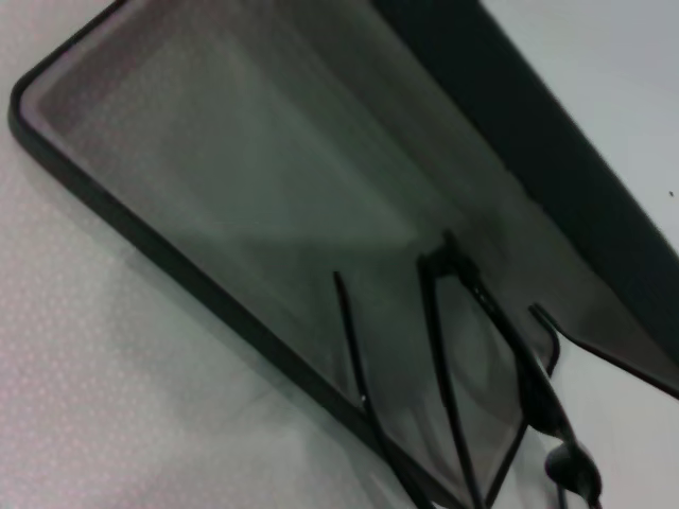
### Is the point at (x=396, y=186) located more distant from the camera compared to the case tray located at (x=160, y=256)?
yep

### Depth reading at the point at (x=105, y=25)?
Somewhere near 6.3 inches.

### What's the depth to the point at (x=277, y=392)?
Approximately 6.8 inches.

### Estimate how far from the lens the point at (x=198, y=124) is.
The depth is 6.6 inches.

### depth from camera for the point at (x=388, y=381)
It's 7.4 inches away.

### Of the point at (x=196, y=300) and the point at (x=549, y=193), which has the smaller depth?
the point at (x=549, y=193)

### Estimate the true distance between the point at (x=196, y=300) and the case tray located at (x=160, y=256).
That's roughly 0.6 inches.

